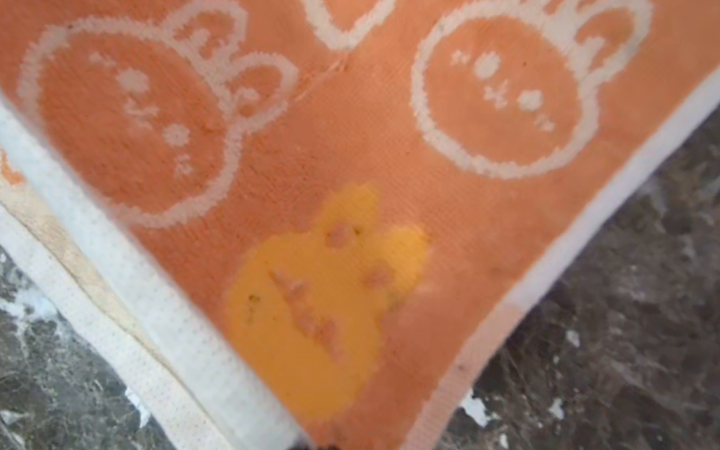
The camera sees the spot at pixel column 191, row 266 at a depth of 101 millimetres.
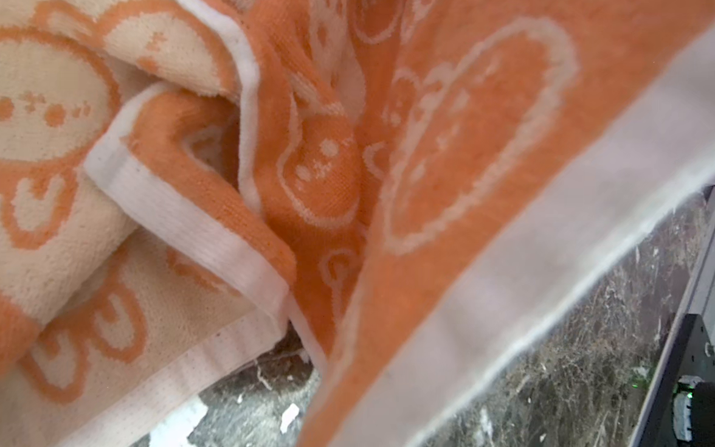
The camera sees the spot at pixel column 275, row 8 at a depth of 132 millimetres.
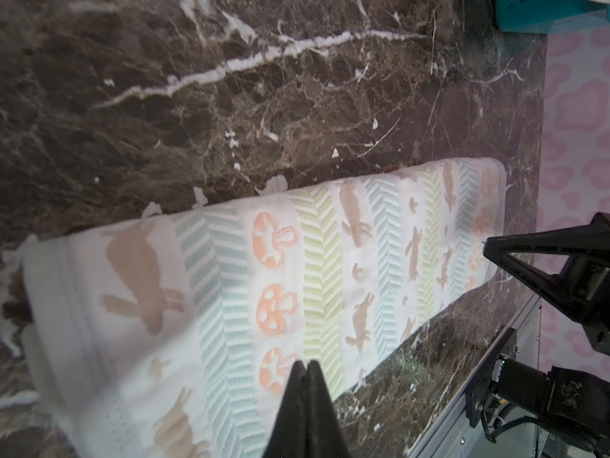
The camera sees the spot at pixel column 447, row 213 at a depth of 241 millimetres.
